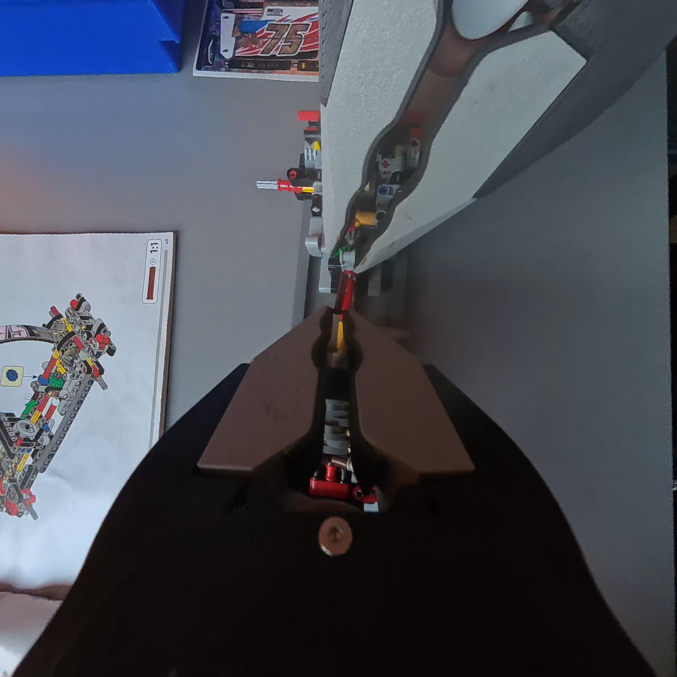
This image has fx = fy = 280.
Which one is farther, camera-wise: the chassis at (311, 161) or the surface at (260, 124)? The surface at (260, 124) lies farther out.
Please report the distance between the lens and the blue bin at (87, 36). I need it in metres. Depth: 0.192 metres.
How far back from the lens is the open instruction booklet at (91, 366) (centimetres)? 20.3 centimetres, roughly.
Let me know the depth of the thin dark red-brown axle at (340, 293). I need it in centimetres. Close to 15.7 centimetres.
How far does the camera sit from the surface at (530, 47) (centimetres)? 7.7 centimetres, roughly.
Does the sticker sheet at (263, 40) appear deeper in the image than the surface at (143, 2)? yes
